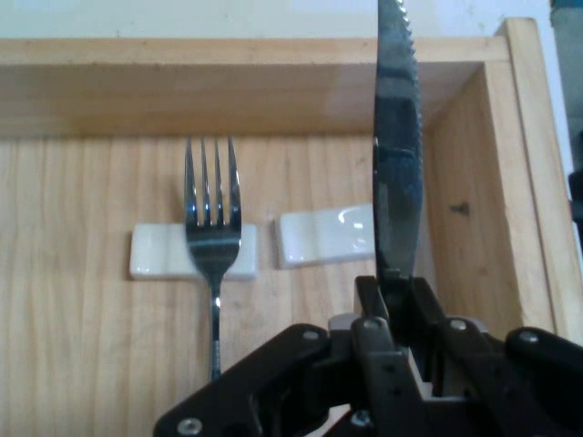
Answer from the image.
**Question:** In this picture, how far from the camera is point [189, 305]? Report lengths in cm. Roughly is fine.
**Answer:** roughly 34 cm

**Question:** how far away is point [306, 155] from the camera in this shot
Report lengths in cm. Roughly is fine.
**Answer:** roughly 37 cm

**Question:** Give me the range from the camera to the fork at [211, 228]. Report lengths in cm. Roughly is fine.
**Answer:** roughly 33 cm

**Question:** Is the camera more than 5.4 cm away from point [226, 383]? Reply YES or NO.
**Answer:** YES

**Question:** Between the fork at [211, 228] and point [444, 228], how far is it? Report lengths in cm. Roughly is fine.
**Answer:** roughly 15 cm

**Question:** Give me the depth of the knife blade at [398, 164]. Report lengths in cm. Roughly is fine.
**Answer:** roughly 18 cm

